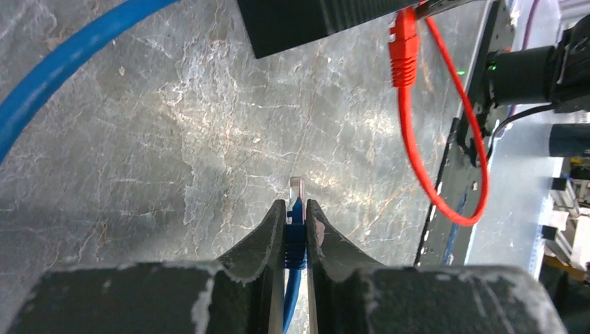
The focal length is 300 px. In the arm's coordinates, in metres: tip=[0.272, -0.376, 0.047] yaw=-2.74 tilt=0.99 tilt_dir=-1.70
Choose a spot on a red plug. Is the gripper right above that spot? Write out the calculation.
Red plug: pixel (404, 41)
Going straight down, the gripper lands at: (256, 195)
Error right in the image ≈ 0.028 m
Error up in the image ≈ 0.073 m
Image right, in the arm's axes = (cos(yaw), sin(yaw)) = (cos(-2.74), sin(-2.74)) = (-0.920, -0.391)
Image up, in the arm's axes = (-sin(yaw), cos(yaw)) = (0.391, -0.920)
Move = error right × image right + error up × image up = 0.028 × (-0.920, -0.391) + 0.073 × (0.391, -0.920) = (0.003, -0.078) m
Goal = tip + move = (0.272, -0.376) + (0.003, -0.078) = (0.275, -0.454) m
Distance to move = √(0.003² + (-0.078)²) = 0.078 m
Lined up (within 0.02 m)? 0.078 ≥ 0.02, so no
